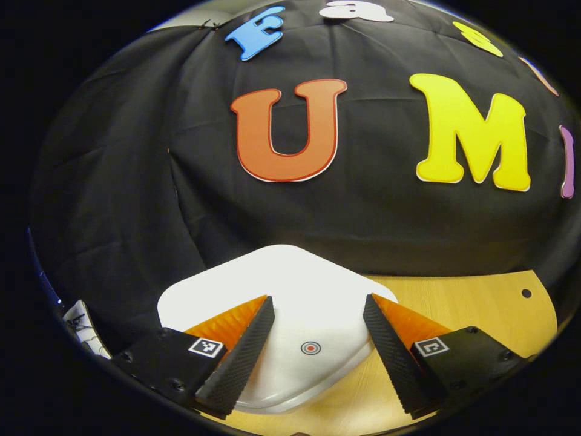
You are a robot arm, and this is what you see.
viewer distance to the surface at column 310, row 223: 0.49 m
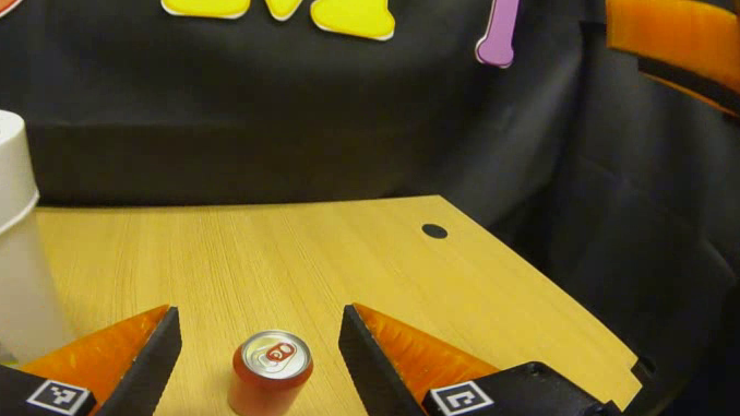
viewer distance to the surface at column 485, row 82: 0.63 m
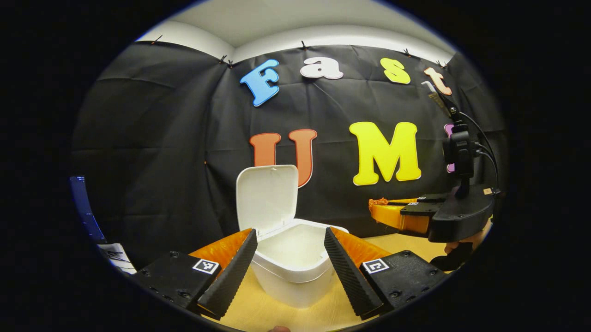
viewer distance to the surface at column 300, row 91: 0.63 m
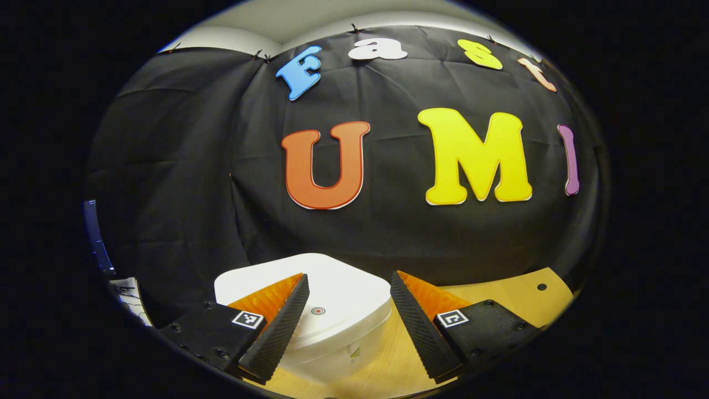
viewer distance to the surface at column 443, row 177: 0.41 m
